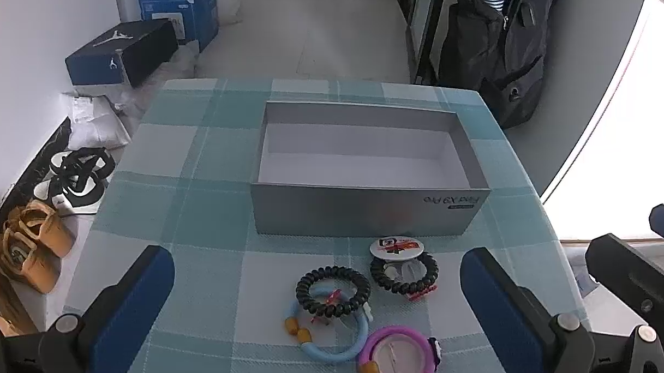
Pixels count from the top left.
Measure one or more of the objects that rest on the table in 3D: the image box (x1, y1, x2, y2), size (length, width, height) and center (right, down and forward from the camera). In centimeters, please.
1. gray open box: [251, 101, 490, 237]; [19.2, 10.8, 6.2]; [3.0, -1.6, 28.6] cm

